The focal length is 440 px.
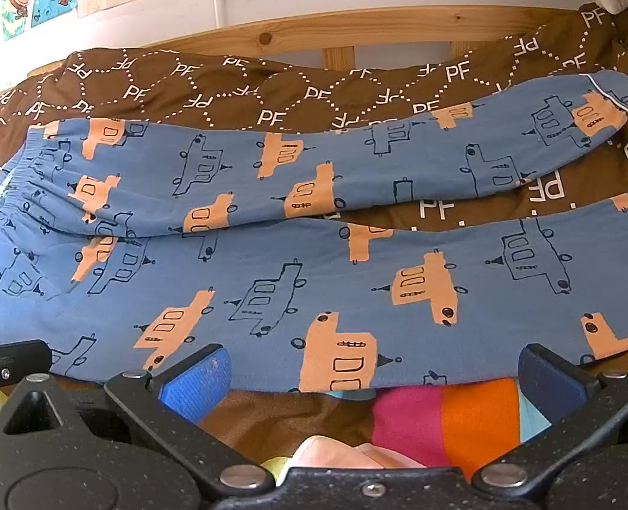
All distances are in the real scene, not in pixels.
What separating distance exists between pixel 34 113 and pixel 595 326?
61.0 centimetres

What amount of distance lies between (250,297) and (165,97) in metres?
0.350

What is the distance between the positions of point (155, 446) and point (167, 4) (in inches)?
30.79

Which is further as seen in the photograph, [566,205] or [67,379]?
[566,205]

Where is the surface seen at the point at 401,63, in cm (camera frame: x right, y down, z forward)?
(12.2, -28.0, 59.7)

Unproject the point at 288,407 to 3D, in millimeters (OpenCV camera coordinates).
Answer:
(-16, 83, 234)

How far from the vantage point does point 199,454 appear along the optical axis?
6.4cm

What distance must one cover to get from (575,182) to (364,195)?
18.0 cm

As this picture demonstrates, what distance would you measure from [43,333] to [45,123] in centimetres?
29.2

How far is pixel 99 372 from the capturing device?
26.1 cm

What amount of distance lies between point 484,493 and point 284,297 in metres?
0.268

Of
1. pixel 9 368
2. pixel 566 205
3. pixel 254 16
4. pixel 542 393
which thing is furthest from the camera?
pixel 254 16

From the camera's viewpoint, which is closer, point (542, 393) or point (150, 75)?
point (542, 393)

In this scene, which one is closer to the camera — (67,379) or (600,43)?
(67,379)

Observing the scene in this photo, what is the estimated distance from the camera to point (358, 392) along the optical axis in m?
0.231

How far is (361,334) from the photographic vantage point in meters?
0.253

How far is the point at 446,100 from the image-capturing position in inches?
19.85

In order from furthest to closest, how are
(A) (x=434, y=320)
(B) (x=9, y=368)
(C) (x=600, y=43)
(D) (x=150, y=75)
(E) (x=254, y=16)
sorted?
(E) (x=254, y=16)
(D) (x=150, y=75)
(C) (x=600, y=43)
(A) (x=434, y=320)
(B) (x=9, y=368)

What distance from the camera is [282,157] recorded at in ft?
1.461

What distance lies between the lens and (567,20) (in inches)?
16.75

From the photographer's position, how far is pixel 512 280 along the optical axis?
0.889 ft

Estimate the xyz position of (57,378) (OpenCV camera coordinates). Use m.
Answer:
(-0.180, 0.085, 0.263)

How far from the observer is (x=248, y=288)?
0.334 meters
